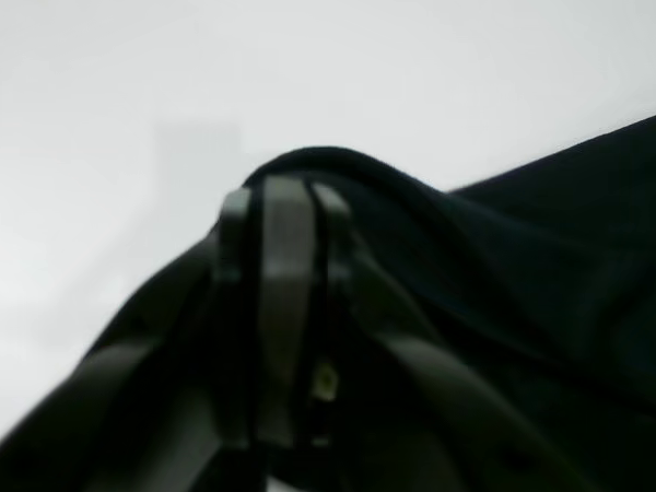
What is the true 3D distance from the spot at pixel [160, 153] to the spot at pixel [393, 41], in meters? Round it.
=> 0.12 meters
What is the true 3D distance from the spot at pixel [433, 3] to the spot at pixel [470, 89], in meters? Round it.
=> 0.05 meters
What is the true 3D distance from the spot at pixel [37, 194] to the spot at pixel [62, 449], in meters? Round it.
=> 0.24 meters
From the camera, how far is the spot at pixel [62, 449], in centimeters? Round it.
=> 6 centimeters
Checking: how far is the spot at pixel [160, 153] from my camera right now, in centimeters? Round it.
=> 28 centimeters
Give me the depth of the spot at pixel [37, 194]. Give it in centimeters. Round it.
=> 27 centimeters
